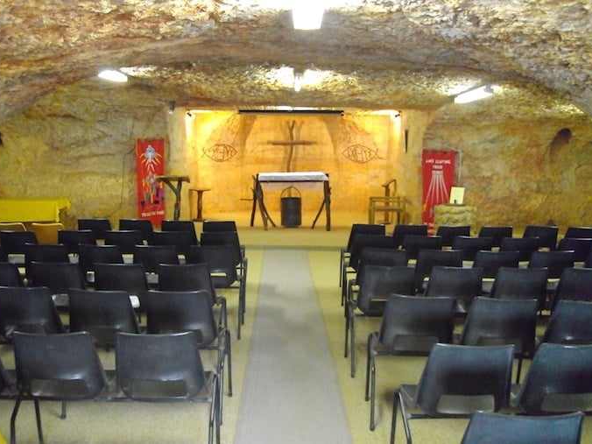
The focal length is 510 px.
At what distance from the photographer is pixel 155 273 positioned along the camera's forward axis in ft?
15.4

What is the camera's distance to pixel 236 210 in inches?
518

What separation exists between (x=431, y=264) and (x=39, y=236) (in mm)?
5387

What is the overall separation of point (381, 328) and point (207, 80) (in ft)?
17.6

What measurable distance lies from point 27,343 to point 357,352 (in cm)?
251

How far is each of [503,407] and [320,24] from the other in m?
2.94

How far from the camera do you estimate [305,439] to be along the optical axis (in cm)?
291

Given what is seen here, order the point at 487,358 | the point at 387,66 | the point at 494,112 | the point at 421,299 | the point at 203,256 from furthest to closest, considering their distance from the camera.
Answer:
the point at 494,112, the point at 387,66, the point at 203,256, the point at 421,299, the point at 487,358

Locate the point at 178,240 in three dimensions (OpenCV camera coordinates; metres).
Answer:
(-1.26, 0.20, 5.45)

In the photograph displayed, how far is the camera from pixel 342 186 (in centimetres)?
1328

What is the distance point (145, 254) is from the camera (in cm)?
459

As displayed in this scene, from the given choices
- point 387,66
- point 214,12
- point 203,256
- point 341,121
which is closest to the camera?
point 214,12

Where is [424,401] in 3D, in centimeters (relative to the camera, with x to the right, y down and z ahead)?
(61, 86, 245)

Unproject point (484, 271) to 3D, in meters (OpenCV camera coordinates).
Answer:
(1.71, 0.45, 4.64)

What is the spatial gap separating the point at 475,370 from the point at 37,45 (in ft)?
12.8

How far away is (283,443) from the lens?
9.42 feet

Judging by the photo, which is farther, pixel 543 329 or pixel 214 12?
pixel 543 329

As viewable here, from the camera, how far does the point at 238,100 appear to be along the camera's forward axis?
891 cm

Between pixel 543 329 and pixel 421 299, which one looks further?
pixel 543 329

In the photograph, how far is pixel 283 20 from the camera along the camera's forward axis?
419 centimetres

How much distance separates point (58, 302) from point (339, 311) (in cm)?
260

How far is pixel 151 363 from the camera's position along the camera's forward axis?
8.27 ft

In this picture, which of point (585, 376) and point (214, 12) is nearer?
point (585, 376)
